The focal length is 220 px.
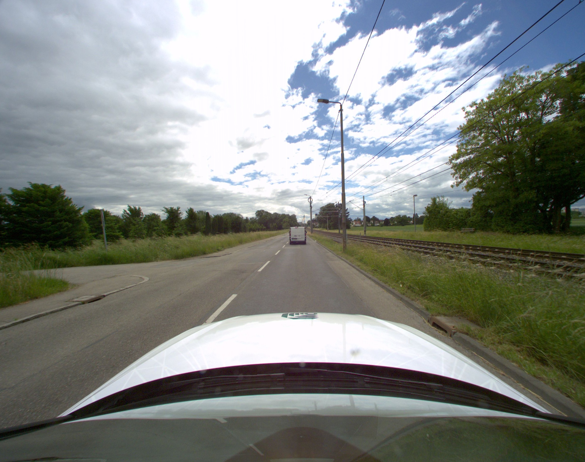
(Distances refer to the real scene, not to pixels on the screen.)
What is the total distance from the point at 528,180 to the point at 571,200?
437 centimetres

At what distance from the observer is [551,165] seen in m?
18.0

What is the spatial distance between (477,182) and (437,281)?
2973 cm

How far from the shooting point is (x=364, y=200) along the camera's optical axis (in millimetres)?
46864

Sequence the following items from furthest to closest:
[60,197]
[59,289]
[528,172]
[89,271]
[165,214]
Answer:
[165,214], [528,172], [60,197], [89,271], [59,289]

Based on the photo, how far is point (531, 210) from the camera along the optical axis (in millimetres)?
20579

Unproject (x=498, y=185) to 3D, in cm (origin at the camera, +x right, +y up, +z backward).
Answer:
(2367, 513, -2570)

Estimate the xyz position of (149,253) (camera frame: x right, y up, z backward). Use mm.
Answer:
(-8808, -1409, -13082)

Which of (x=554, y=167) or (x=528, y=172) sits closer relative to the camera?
(x=554, y=167)

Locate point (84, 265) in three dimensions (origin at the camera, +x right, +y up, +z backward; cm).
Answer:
(-1047, -176, -1079)

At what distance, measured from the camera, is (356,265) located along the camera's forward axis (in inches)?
344

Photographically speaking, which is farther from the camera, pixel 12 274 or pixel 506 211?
pixel 506 211

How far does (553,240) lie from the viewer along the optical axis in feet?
45.3

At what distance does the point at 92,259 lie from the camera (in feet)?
36.5

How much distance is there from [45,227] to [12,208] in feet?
5.59

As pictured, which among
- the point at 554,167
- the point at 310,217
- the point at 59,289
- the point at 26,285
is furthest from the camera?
the point at 310,217

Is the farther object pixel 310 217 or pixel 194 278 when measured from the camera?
pixel 310 217

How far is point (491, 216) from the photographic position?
84.8 feet

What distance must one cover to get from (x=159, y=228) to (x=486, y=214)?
37.8 m

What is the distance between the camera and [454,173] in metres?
23.3

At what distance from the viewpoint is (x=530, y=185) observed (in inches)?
848

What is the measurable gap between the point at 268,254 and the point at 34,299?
33.0 feet

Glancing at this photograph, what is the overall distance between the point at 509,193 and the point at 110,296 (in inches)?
1175
